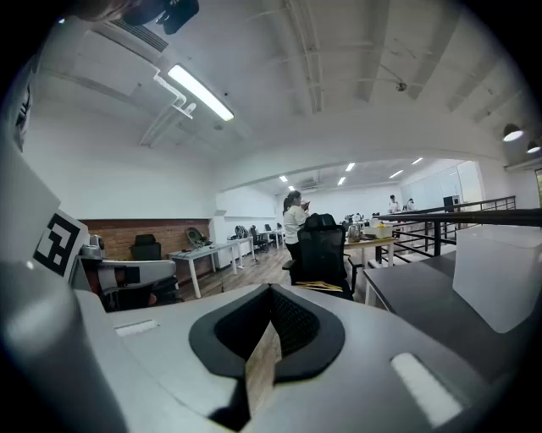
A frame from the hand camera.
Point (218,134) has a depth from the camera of 2.54 m.
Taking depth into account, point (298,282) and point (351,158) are 2.49 m apart.
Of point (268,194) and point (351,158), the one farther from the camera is point (268,194).
